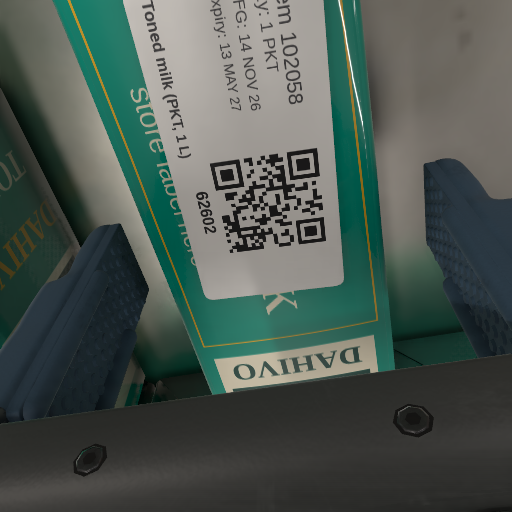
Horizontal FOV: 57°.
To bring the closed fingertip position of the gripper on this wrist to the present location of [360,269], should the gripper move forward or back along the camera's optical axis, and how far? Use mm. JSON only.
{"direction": "back", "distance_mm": 28}

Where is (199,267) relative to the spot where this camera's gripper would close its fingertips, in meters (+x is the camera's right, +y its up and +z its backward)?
(-0.021, -0.011, 0.029)

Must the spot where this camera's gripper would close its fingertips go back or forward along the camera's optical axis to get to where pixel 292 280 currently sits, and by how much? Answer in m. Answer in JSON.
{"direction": "back", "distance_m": 0.027}

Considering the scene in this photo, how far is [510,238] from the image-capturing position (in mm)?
99

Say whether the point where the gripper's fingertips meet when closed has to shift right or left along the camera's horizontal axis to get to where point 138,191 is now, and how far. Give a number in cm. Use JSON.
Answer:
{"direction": "left", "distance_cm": 3.5}

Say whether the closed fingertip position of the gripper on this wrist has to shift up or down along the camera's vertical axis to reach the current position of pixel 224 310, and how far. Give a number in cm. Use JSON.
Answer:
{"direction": "down", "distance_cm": 2.3}

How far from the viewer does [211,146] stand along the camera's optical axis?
0.106 m

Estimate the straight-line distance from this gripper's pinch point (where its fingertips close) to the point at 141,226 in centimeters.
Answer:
8.1

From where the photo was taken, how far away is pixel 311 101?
10.0cm

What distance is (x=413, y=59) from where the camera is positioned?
17.0 centimetres

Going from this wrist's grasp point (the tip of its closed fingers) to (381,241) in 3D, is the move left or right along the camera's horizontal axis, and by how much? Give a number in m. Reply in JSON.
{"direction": "right", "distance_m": 0.027}

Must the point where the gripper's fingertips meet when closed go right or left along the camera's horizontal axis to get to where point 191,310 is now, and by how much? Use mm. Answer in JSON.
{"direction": "left", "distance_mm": 24}

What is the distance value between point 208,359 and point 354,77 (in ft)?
0.297

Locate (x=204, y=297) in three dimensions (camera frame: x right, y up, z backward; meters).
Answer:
(-0.014, -0.012, -0.132)

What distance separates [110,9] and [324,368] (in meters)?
0.110

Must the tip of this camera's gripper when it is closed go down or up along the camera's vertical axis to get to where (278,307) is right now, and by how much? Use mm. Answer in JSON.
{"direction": "down", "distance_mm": 22}

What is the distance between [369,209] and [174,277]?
5.5 centimetres

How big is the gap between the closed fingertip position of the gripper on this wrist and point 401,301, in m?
0.105

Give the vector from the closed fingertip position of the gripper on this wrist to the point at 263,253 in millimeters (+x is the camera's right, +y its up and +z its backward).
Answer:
(-4, -7, 32)

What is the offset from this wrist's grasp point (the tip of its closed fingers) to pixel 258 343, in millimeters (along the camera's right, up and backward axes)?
(-5, -34, 13)
